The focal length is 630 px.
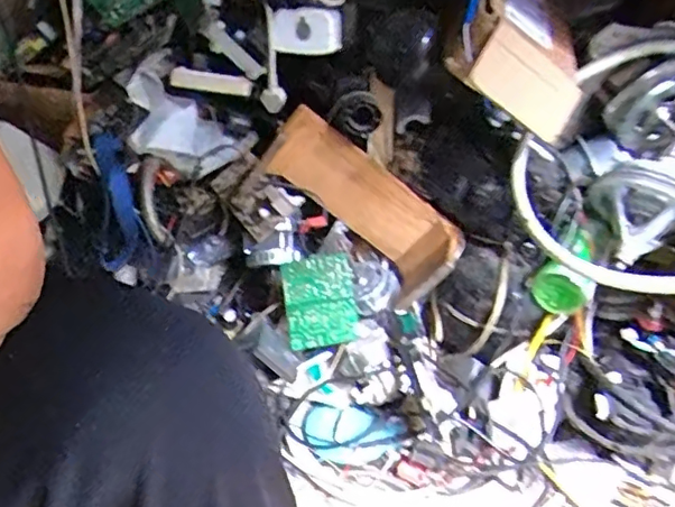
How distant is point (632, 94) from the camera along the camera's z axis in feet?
2.78

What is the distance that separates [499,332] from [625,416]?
7.49 inches

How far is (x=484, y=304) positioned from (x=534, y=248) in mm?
105

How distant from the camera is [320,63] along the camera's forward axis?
0.83 meters

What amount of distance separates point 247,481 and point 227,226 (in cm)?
66.1

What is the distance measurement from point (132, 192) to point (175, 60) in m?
0.19

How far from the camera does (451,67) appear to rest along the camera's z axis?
2.555ft

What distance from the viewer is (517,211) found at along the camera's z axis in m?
0.82

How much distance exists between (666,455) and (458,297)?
1.096 feet

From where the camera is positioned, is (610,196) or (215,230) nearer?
(610,196)

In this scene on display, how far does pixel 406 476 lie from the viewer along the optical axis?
0.82 metres

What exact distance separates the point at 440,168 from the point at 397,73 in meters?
0.15

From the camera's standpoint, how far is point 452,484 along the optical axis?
0.81 metres

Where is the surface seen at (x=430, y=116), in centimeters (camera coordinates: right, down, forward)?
(13.2, -19.6, 89.5)

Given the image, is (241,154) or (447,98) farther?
(241,154)

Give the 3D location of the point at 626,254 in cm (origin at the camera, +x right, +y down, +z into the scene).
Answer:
(38.5, 0.1, 83.5)

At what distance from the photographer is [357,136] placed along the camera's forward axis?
883 mm

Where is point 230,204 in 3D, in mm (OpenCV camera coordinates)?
(-156, -71, 915)

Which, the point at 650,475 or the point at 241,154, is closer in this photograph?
the point at 650,475

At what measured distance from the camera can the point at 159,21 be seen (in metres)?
0.88

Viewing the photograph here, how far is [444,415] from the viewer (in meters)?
0.86
